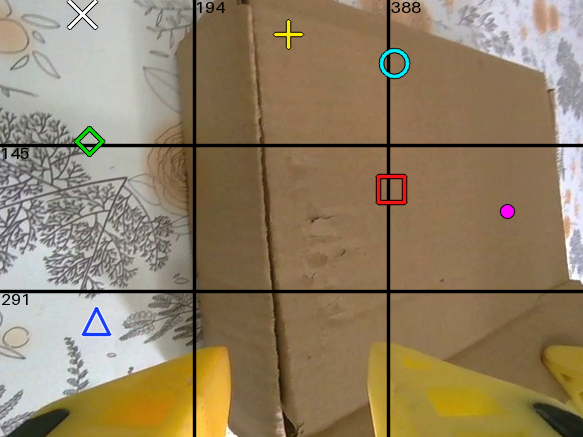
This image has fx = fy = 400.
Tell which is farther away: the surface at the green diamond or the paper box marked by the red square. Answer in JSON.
{"result": "paper box marked by the red square"}
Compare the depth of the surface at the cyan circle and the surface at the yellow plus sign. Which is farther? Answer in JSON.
{"result": "surface at the cyan circle"}
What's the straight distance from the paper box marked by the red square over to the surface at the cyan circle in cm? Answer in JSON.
{"result_cm": 5.7}
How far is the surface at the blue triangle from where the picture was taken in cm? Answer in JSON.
{"result_cm": 15.1}
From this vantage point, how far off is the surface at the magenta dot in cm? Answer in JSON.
{"result_cm": 24.6}
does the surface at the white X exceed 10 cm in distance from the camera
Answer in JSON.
{"result": true}
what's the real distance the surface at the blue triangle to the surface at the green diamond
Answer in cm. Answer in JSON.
{"result_cm": 6.9}
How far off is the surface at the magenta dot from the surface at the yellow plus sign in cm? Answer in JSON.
{"result_cm": 18.5}
